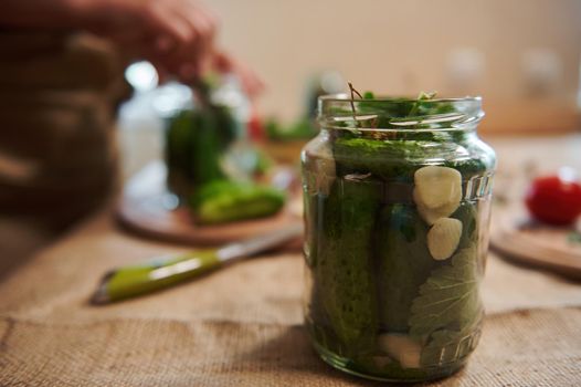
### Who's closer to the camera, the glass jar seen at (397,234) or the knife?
glass jar

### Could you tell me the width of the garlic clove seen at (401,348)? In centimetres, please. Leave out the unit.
1.3

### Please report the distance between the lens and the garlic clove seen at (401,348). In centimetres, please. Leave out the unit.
38.7

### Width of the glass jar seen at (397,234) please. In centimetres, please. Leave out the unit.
9.1

